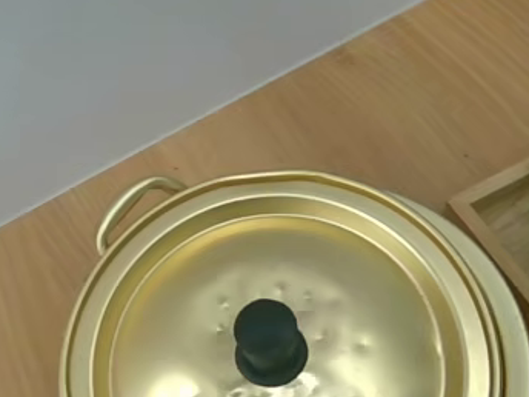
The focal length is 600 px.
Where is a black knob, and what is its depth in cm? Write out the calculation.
Position in the image: (272, 351)
Endpoints: (236, 342), (305, 342)
Apparent size = 305 - 236 = 69 px
Physical size ≈ 2.5 cm
Depth = focal length × physical size / apparent size = 600 × 2.5 / 69 = 21.7 cm
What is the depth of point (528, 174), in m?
0.300
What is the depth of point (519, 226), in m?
0.303
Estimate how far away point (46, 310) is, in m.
0.358
